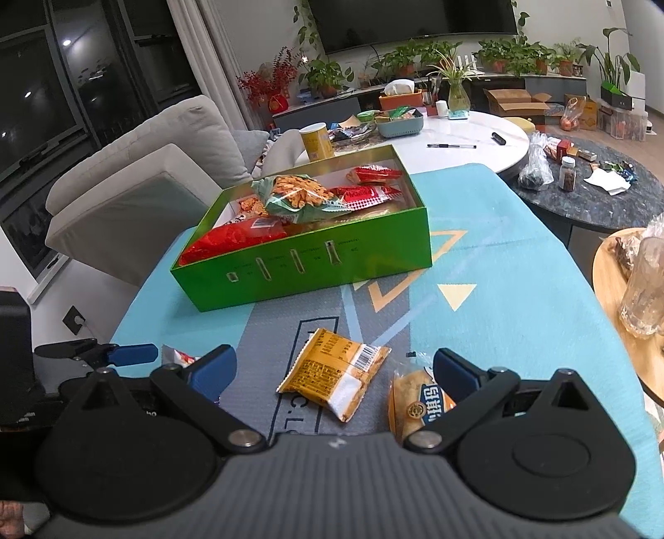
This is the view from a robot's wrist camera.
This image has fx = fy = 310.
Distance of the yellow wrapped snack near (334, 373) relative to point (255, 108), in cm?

254.4 centimetres

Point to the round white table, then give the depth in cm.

(456, 141), 79.3 centimetres

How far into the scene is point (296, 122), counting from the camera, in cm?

219.9 centimetres

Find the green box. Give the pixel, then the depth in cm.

(315, 274), 31.0 centimetres

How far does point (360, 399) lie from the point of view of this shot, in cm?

21.4 centimetres

